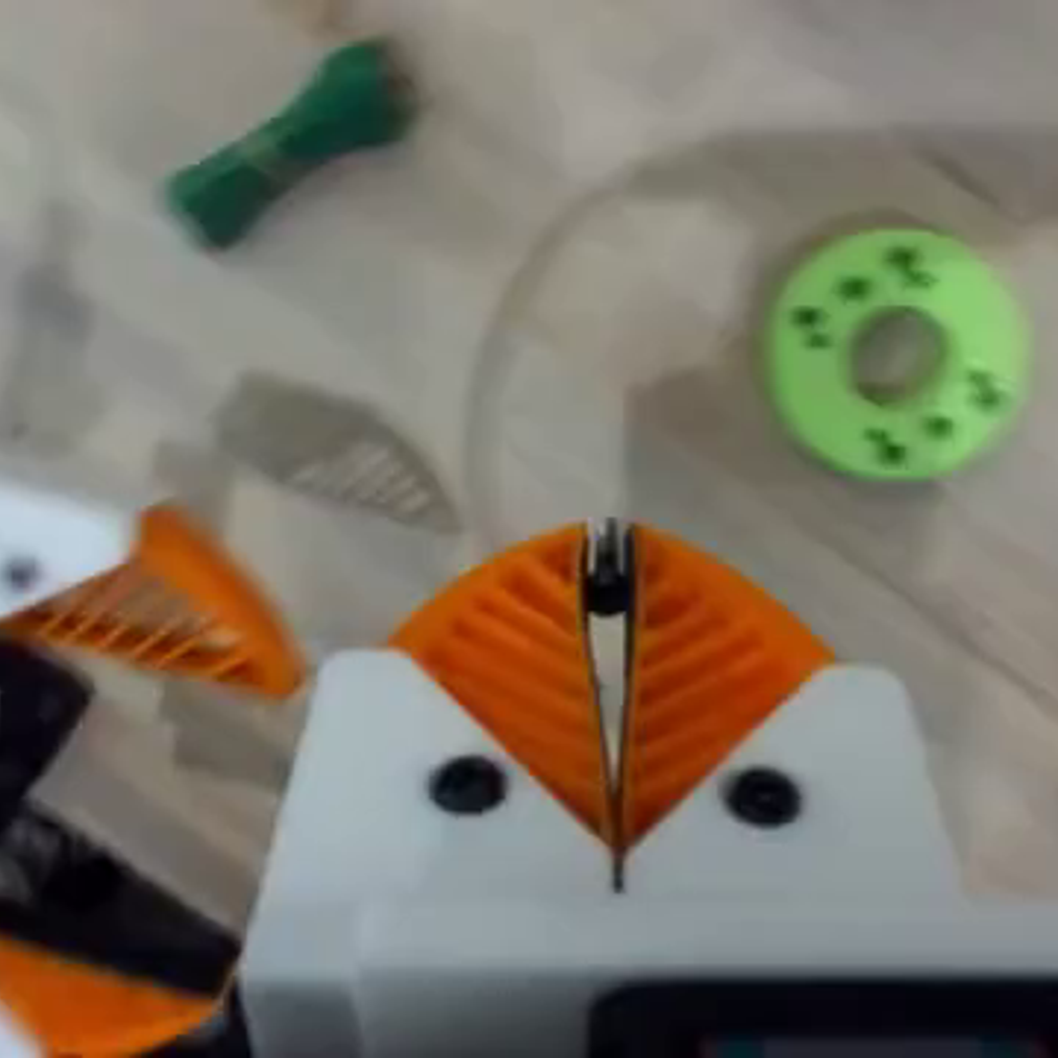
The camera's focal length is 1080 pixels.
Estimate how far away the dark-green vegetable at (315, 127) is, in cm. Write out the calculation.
Real size ≈ 9.4 cm
Opposite edges: (179, 215), (401, 72)
Size in the image = √((401 - 179)² + (215 - 72)²) = 264 px
Distance = focal length · real size / size in the image = 1080 · 9.4 / 264 = 38.5 cm
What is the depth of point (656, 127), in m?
0.387
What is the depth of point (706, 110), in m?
0.384
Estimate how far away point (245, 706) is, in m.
0.464
